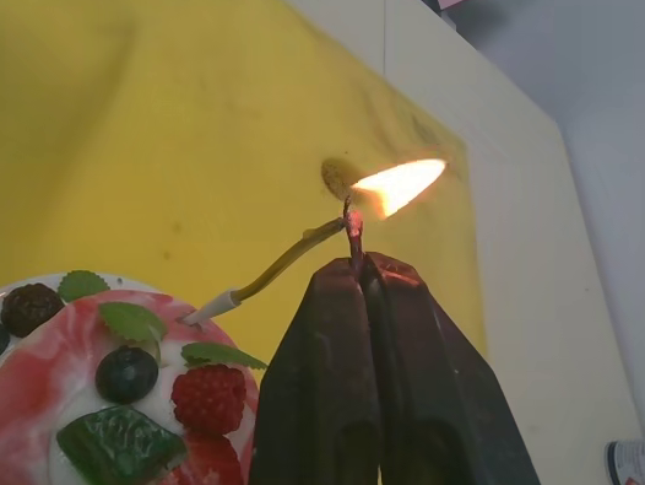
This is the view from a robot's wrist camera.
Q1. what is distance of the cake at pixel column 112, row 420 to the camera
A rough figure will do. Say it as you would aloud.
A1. five inches

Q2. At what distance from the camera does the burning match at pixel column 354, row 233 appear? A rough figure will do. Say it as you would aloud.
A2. four inches

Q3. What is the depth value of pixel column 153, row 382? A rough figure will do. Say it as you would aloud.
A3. five inches

